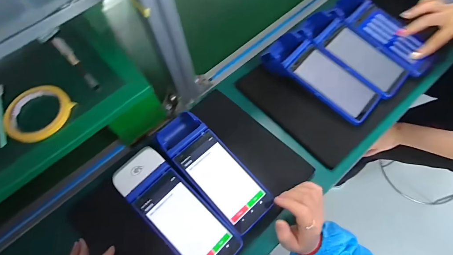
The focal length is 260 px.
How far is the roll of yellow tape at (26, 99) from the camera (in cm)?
39.7
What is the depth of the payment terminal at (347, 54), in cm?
50.0
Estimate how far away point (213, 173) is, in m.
0.400
